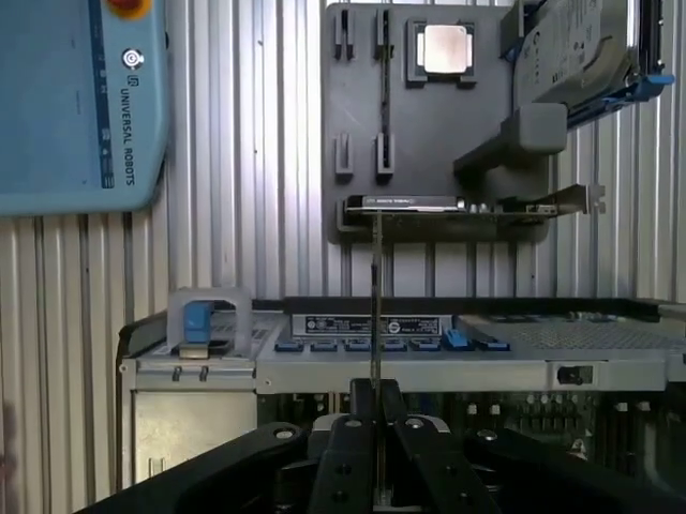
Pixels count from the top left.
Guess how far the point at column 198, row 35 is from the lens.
37.9 cm

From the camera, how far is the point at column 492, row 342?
26.5 cm

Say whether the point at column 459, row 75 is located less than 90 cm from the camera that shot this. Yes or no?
Yes

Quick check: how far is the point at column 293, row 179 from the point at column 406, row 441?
31.7 cm

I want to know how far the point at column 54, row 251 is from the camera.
37.8 cm

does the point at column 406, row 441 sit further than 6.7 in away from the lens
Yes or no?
No

